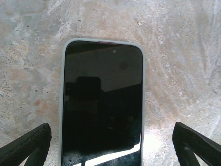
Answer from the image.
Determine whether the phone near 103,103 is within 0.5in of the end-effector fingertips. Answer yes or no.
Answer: no
